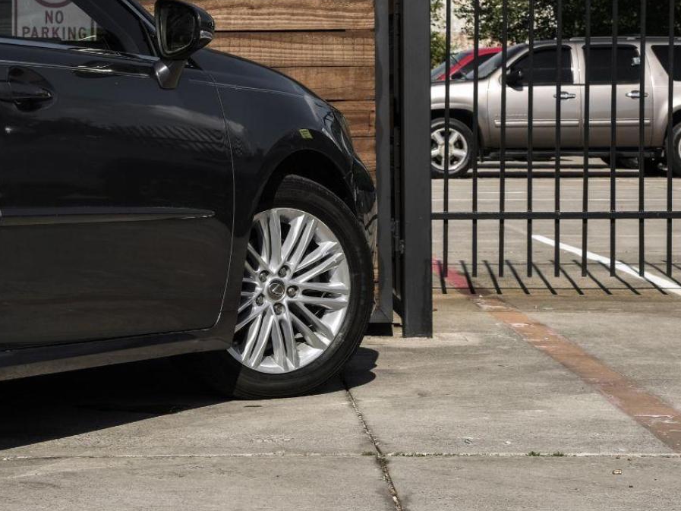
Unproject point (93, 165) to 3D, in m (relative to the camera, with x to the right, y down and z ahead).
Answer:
(-0.72, -0.26, 4.91)

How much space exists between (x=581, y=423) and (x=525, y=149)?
53.8ft

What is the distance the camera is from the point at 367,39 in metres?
7.49

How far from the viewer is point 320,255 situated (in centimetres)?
599

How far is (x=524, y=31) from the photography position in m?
35.1

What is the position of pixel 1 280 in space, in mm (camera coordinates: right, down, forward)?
(-930, 70, 4633)

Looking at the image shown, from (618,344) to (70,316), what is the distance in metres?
3.09

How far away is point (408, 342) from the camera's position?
24.1 ft

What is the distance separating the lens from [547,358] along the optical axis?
6873 millimetres

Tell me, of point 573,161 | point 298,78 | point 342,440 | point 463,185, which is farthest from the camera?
point 573,161

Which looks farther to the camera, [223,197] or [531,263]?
[531,263]

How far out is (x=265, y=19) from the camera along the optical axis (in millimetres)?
7485

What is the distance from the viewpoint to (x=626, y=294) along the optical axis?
9.25 m

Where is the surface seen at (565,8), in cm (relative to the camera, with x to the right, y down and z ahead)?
(427, -469, 3254)

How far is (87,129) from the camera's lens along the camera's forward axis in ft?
16.1

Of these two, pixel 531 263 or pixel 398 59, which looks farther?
pixel 531 263

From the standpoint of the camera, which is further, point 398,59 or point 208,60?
point 398,59

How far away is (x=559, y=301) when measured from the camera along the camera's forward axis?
8.90m

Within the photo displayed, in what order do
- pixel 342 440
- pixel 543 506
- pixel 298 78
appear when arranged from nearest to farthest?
pixel 543 506, pixel 342 440, pixel 298 78

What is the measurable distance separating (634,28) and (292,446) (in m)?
27.6

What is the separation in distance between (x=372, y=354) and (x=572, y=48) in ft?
43.2

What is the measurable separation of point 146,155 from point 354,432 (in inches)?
42.2

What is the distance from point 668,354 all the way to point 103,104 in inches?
118
